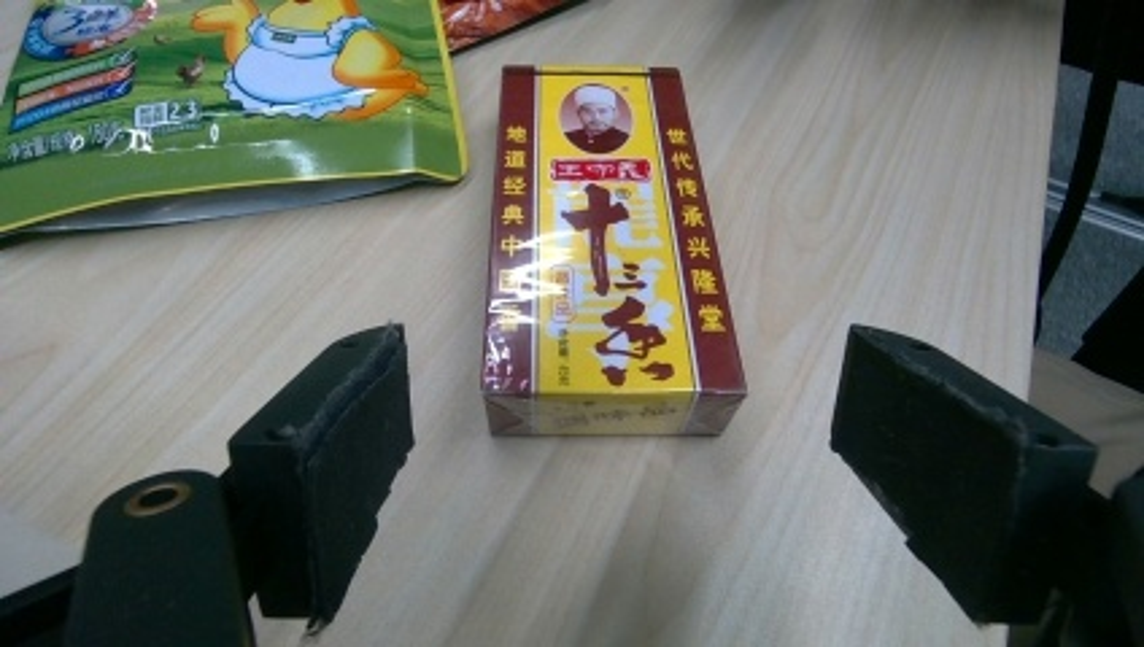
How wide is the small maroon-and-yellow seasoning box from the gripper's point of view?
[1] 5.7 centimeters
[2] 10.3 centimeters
1
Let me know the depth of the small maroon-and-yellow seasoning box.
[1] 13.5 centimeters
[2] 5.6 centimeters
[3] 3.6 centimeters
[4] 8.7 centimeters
1
